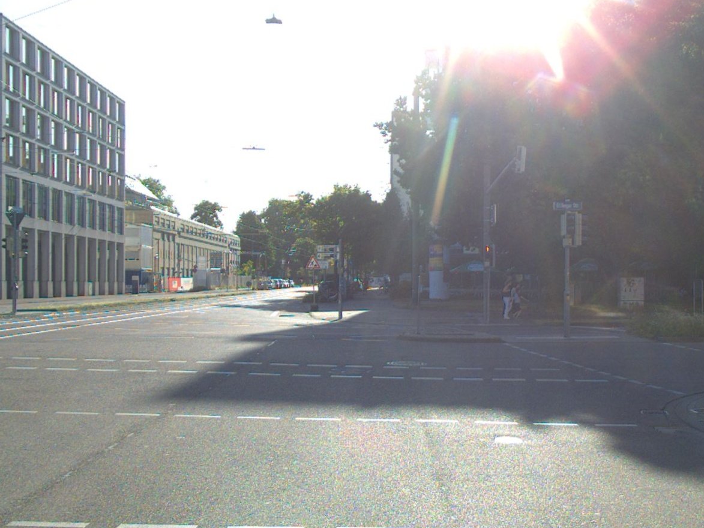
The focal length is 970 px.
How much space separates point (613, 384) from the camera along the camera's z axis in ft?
50.6

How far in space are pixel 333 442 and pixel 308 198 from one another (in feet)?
230

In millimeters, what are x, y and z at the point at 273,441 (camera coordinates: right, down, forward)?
(-776, 1670, 9626)

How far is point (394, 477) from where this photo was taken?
26.2 ft

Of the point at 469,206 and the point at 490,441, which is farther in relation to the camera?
the point at 469,206

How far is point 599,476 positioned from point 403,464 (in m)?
1.72

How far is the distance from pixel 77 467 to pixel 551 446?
450cm

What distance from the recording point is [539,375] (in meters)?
16.6

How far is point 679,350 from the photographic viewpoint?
21.2m

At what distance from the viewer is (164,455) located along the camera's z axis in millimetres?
8797

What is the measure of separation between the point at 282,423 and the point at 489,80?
41.1m

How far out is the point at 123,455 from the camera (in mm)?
8716

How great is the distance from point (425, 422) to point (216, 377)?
562cm

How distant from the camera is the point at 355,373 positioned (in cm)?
1684

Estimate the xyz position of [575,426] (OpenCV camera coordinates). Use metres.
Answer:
(2.55, 1.77, 10.90)

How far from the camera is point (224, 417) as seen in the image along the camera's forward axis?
11304 millimetres

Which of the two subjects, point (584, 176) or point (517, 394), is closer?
point (517, 394)

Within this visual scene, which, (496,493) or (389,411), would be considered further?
(389,411)

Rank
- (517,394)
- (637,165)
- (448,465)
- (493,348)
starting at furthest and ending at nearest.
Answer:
(637,165) > (493,348) > (517,394) > (448,465)

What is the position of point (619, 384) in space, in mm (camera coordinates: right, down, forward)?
(4317, 1853, 15385)

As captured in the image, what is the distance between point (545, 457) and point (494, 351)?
1254cm

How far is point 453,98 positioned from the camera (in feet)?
162

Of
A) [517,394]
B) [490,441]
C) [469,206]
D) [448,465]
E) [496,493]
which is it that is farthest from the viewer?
[469,206]
